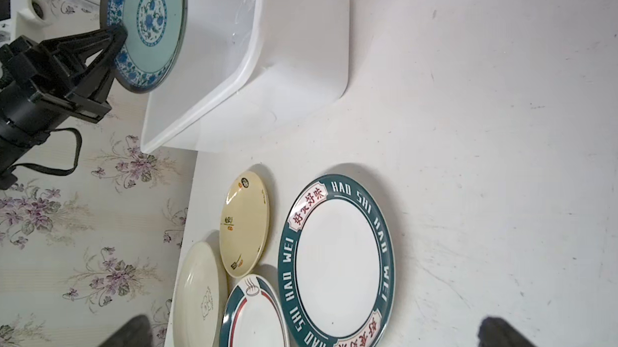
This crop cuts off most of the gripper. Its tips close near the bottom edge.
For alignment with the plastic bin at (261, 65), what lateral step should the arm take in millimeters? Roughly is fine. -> 48 millimeters to the left.
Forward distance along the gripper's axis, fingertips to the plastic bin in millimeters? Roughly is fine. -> About 255 millimeters.
